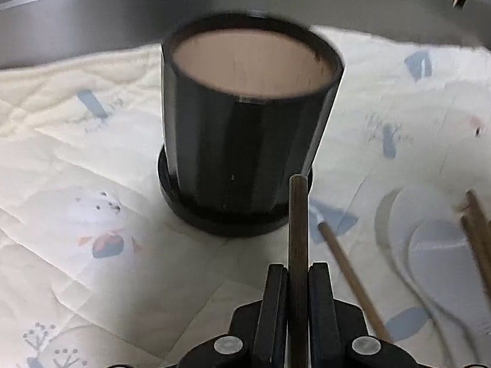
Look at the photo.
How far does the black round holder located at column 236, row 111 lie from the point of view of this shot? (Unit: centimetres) around 16.5 cm
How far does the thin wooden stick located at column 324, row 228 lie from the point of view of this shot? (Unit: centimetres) around 25.5 cm
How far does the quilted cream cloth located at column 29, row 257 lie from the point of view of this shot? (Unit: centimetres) around 18.4 cm
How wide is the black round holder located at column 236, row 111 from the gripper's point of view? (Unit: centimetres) around 9.0 cm
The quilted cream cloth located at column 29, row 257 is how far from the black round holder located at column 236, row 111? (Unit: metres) around 0.168 m
